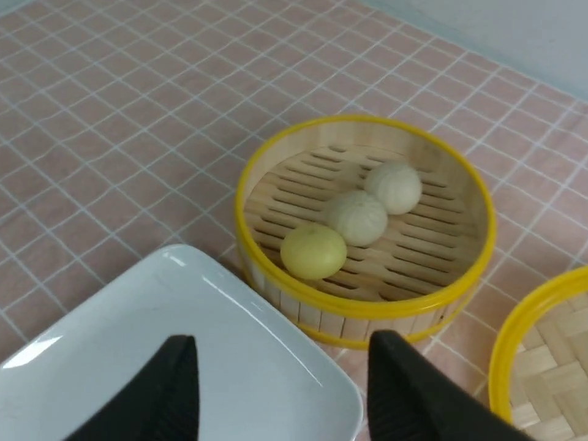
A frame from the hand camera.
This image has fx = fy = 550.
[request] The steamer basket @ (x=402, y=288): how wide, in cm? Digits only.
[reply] 21
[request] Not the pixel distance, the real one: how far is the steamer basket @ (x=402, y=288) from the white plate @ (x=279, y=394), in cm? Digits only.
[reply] 13
